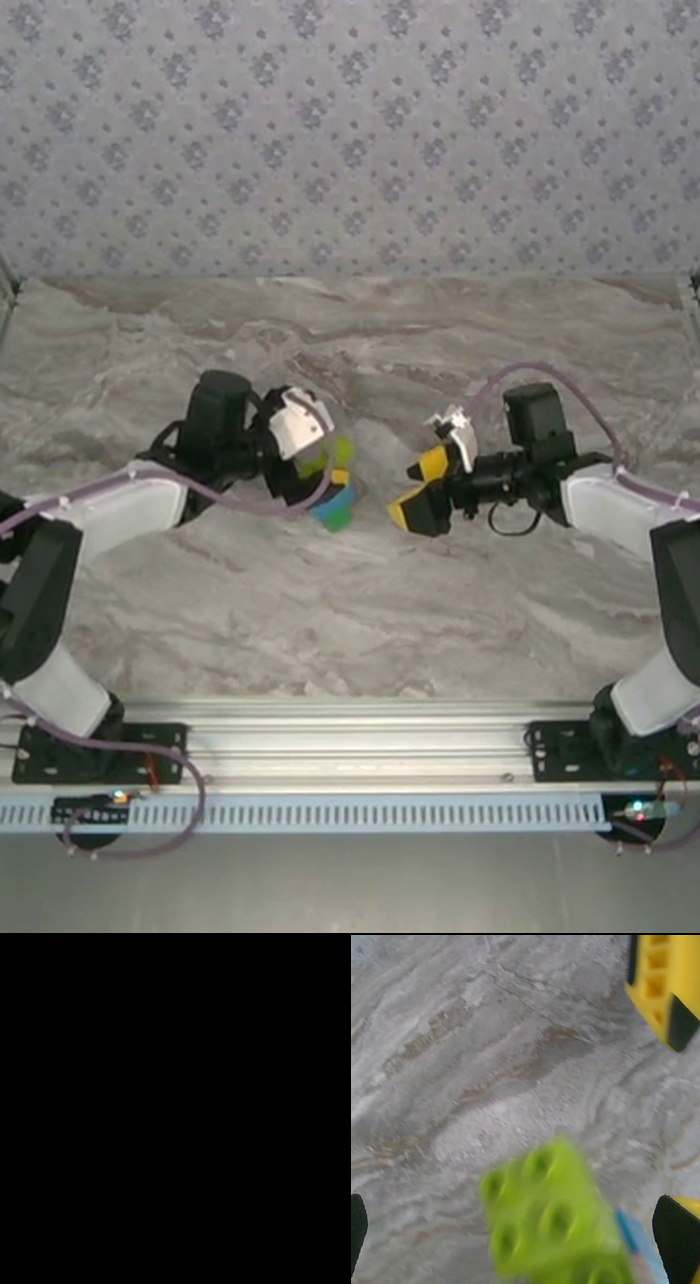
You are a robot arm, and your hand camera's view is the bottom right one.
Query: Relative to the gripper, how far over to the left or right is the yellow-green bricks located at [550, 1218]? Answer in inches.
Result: 0.5 inches right
